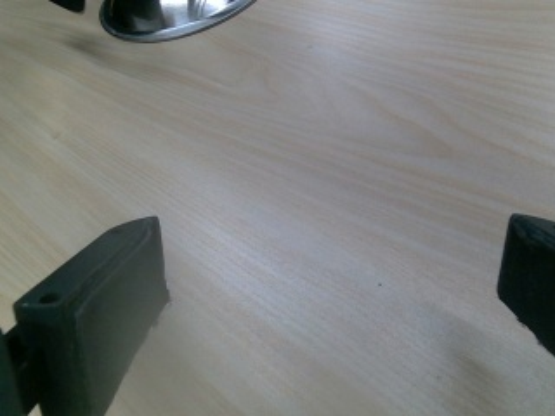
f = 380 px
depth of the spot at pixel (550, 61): 17.7 centimetres
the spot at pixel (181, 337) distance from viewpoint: 14.6 centimetres
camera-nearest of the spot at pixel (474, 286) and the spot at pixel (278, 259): the spot at pixel (474, 286)
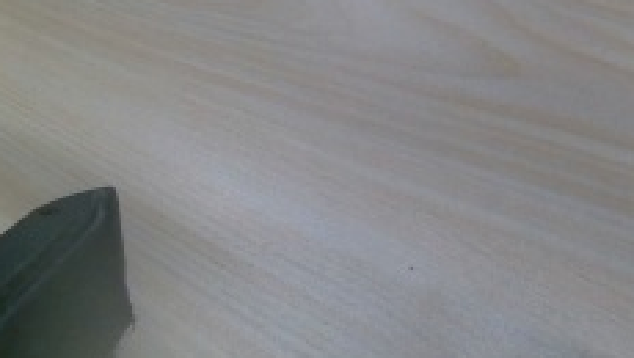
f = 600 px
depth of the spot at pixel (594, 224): 14.3 centimetres
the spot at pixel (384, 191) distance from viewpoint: 16.2 centimetres
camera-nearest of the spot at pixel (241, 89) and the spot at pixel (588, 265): the spot at pixel (588, 265)
